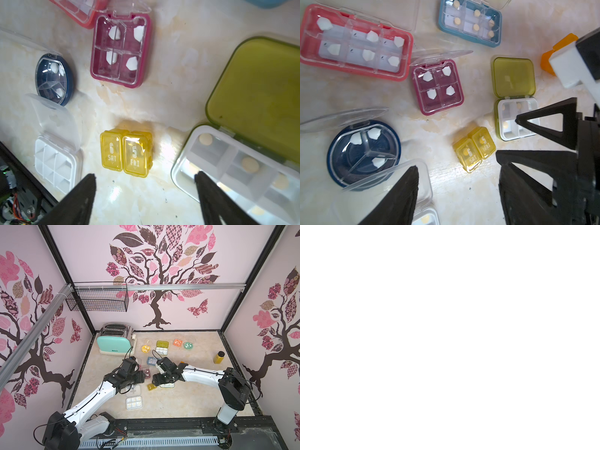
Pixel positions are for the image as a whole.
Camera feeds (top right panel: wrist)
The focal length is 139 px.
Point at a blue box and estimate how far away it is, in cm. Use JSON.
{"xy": [470, 17], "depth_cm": 24.0}
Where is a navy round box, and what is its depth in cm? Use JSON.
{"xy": [363, 153], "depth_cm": 16.2}
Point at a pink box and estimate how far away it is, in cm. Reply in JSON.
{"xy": [352, 42], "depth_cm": 17.1}
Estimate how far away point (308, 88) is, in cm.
15.9
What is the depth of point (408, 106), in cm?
19.7
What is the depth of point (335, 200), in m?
0.160
